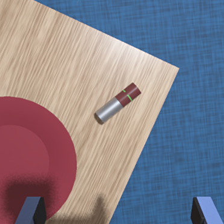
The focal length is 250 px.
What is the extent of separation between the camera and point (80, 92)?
37.2cm

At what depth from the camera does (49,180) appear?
0.374 meters

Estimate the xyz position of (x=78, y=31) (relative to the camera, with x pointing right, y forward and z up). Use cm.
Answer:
(-4.9, 36.4, 11.8)

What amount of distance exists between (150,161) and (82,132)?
114mm

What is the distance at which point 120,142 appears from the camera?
383 mm

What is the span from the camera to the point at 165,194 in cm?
39.5

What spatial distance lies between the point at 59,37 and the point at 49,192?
22.9 centimetres

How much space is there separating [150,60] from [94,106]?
0.354 feet

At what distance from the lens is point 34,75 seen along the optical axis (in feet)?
1.201

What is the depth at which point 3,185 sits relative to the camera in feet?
1.225

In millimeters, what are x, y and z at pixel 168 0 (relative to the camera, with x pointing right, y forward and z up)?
(84, 369, 166)

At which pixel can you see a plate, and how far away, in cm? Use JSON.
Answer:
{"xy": [5, 161], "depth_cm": 37.0}

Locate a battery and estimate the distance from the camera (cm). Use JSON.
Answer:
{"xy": [118, 102], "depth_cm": 35.6}

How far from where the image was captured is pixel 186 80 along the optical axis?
15.02 inches

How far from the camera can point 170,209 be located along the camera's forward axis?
1.306 feet
